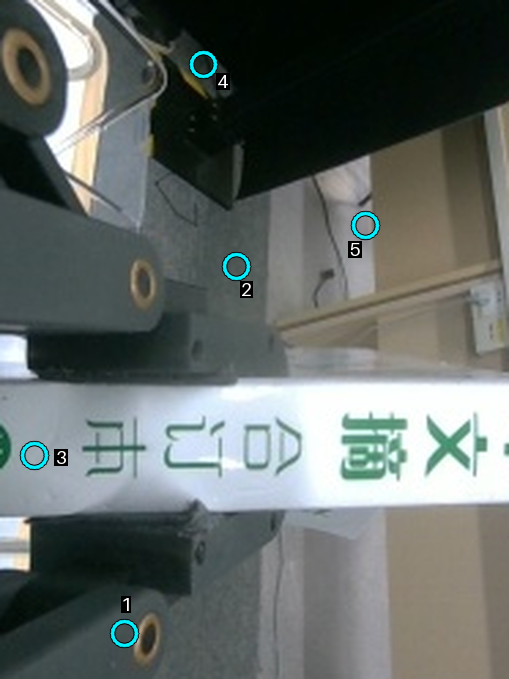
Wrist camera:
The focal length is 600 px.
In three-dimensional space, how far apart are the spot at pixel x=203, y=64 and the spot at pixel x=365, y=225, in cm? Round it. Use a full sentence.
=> In the real scene, the spot at pixel x=203, y=64 and the spot at pixel x=365, y=225 are separated by 101 cm, point to point.
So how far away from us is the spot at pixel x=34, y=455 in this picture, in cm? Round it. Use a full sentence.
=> The distance from the camera to the spot at pixel x=34, y=455 is 9 cm.
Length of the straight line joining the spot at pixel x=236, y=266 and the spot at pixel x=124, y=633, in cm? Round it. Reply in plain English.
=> Straight-line distance, the spot at pixel x=236, y=266 to the spot at pixel x=124, y=633: 162 cm.
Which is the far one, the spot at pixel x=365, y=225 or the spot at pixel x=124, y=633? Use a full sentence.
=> Comparing the spot at pixel x=124, y=633 and the spot at pixel x=365, y=225, the more distant object is the spot at pixel x=365, y=225.
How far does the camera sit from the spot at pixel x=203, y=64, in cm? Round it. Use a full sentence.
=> The camera is separated from the spot at pixel x=203, y=64 by 169 cm.
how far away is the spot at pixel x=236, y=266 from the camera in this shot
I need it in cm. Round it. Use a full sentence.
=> In this image, the depth of the spot at pixel x=236, y=266 is roughly 167 cm.
